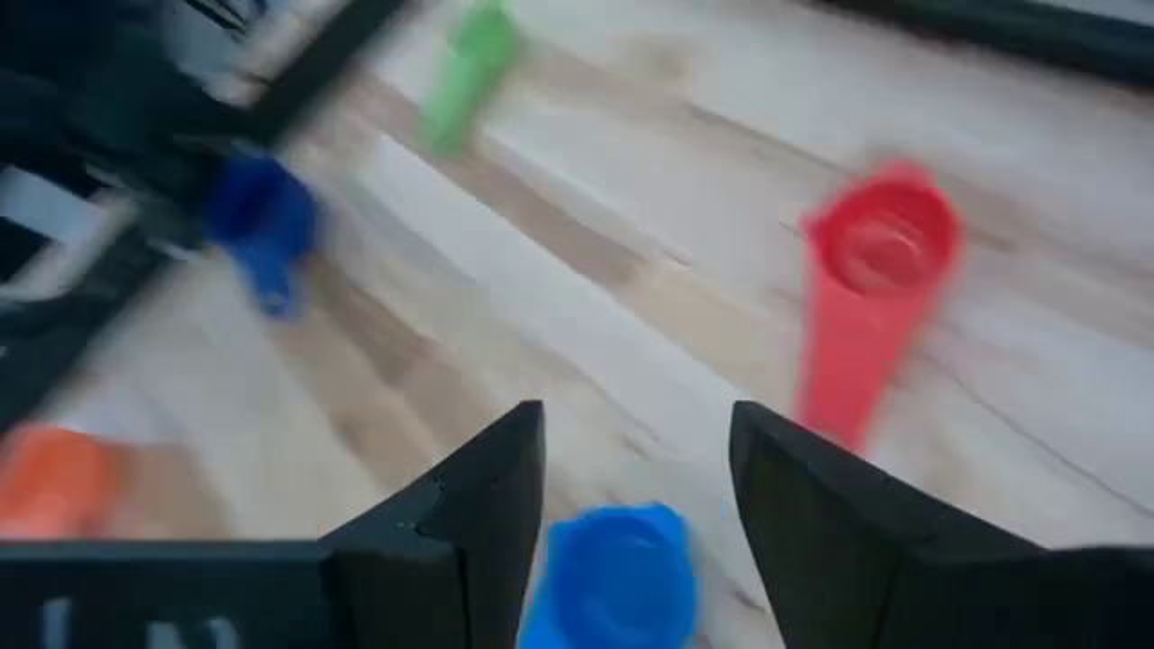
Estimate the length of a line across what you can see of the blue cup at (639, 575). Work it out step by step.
Physical span: about 6.7 cm
Opposite edges: (541, 575), (695, 575)
Span in the image = 695 - 541 = 154 px
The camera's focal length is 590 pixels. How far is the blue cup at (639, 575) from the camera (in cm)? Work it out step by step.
Depth = focal length * physical span / span in the image = 590 * 6.7 / 154 = 25.7 cm
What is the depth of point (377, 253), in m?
0.42
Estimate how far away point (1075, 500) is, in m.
0.23
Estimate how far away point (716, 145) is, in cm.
35.3
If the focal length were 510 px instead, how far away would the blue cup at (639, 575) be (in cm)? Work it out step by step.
Depth = focal length * physical span / span in the image = 510 * 6.7 / 154 = 22.2 cm
